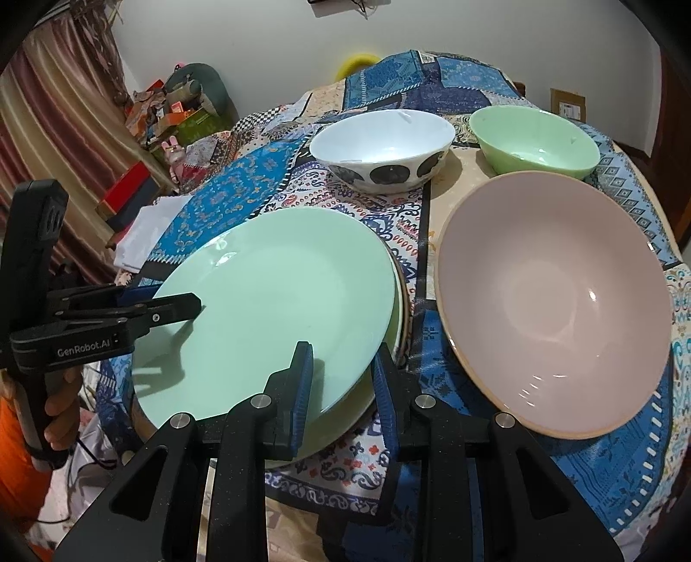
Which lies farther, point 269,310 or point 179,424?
point 269,310

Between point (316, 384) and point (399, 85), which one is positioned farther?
point (399, 85)

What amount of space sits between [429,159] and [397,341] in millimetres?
150

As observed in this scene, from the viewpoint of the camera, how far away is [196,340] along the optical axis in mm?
152

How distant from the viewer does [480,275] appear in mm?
143

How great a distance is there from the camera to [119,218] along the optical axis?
31.24 inches

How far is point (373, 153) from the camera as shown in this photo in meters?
0.279

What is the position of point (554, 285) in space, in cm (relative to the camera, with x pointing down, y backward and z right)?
(-0.1, -13.4, 14.3)

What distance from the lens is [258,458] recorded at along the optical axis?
0.187 feet

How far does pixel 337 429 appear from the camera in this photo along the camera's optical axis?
109mm

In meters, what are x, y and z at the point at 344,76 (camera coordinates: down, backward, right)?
(-1.200, -1.178, 0.035)

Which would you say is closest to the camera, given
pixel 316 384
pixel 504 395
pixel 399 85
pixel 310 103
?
pixel 504 395

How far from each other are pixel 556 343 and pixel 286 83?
1.786 metres

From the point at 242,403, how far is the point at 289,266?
4.26 inches

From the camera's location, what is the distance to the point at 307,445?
10.6 centimetres

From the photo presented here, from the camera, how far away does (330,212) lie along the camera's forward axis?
0.569ft

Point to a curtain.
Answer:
[43,130]

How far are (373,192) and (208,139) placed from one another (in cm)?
101.4
